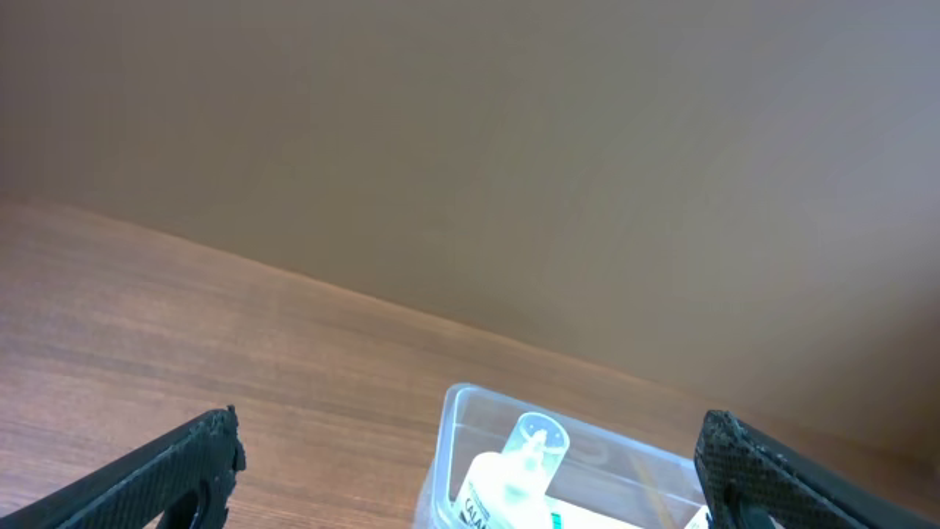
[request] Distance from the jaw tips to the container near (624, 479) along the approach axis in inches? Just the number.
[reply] 7.4
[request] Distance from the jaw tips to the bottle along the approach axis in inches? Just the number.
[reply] 4.0
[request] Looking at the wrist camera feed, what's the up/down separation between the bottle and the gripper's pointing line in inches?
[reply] 5.9 down
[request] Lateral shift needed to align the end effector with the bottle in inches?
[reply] 0.6 right
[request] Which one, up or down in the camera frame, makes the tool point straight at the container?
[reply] down
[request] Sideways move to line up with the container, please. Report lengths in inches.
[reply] 4.7 right
